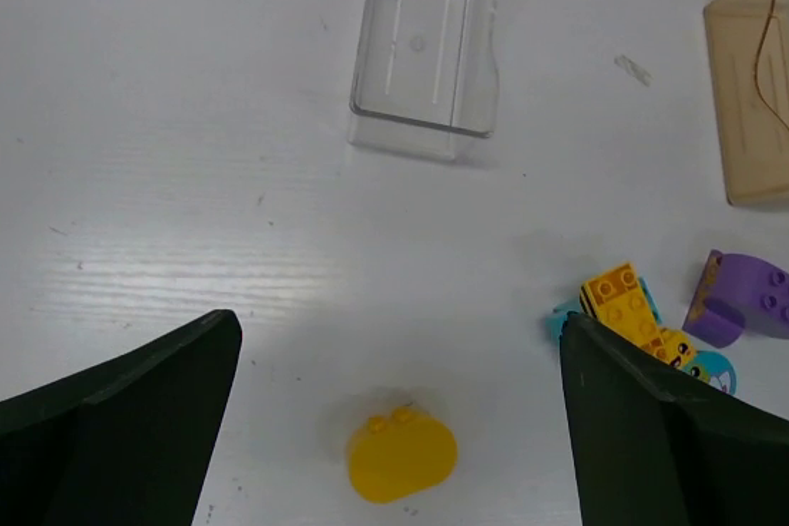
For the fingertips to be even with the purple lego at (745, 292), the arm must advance 12.1 centimetres.
